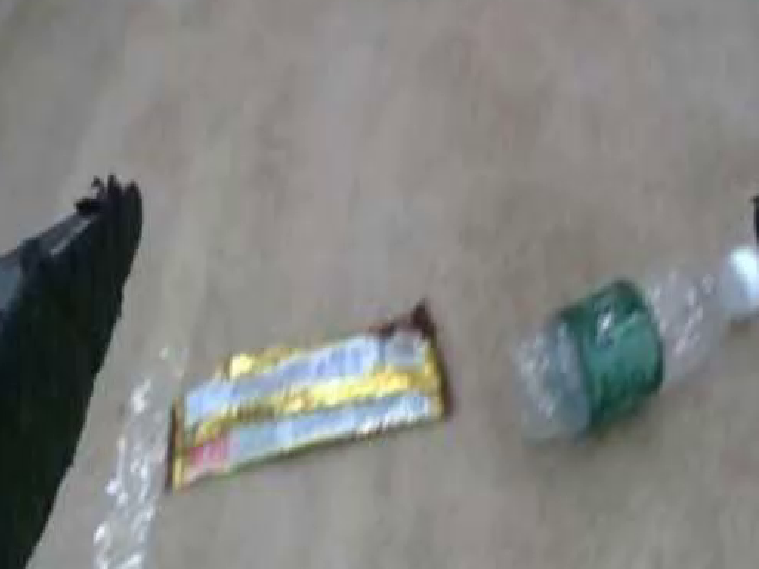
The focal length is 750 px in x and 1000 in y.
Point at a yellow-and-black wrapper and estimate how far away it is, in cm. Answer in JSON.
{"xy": [277, 402], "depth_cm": 53.5}
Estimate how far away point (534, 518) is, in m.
0.47
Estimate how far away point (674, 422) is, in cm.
48.2
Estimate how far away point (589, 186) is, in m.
0.61
